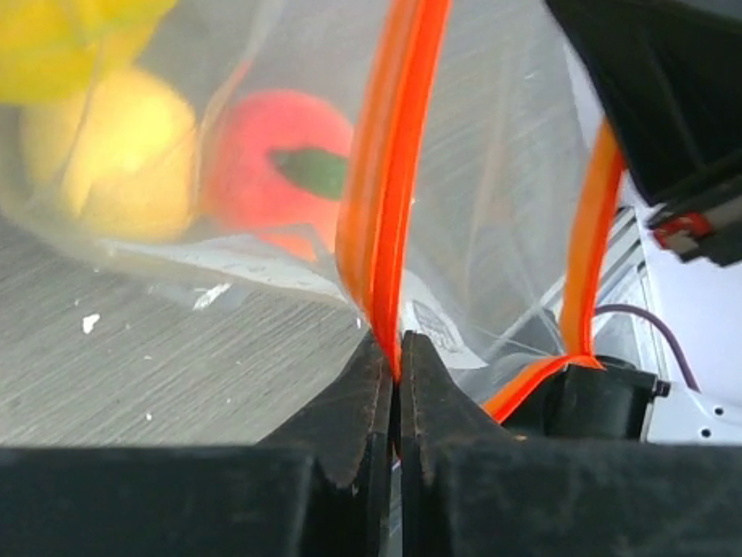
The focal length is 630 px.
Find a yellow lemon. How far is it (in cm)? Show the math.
Location: (115, 148)
Endpoints: (23, 154), (195, 154)
Apparent size = 195 - 23 = 172 px
Physical size ≈ 8.4 cm
Distance = focal length · physical size / apparent size = 630 · 8.4 / 172 = 30.8 cm
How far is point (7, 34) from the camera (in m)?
0.27
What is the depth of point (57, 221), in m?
0.31
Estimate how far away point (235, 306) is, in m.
0.39
